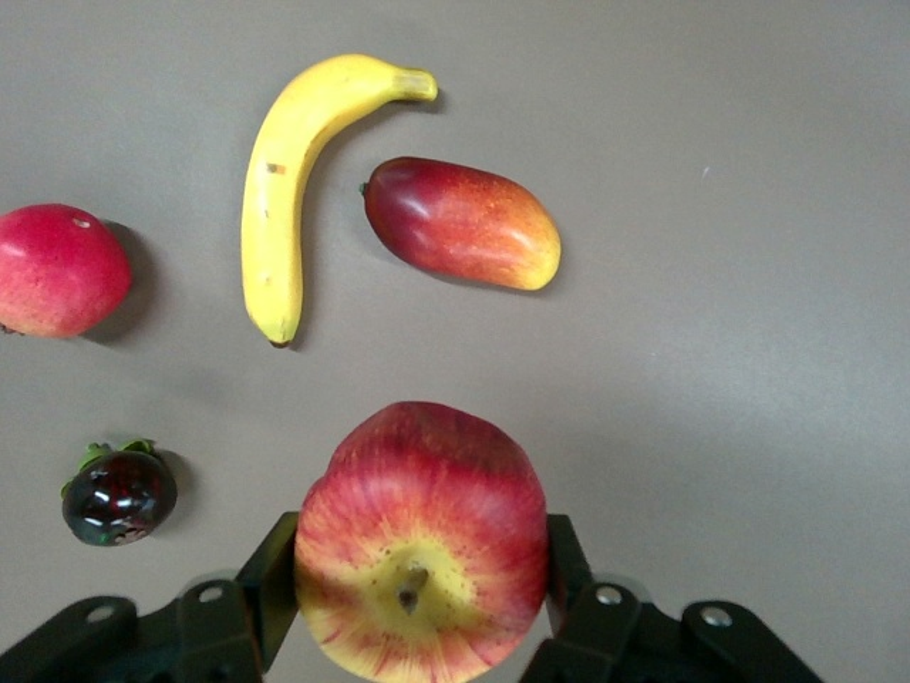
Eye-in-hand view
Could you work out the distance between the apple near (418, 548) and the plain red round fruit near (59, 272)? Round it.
around 29 cm

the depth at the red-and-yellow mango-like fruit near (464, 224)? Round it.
around 31 cm

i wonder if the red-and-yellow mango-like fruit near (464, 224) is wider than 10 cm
no

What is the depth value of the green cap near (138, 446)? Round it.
around 37 cm

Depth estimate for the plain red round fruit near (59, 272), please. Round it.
around 31 cm

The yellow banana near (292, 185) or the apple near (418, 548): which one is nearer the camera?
the apple

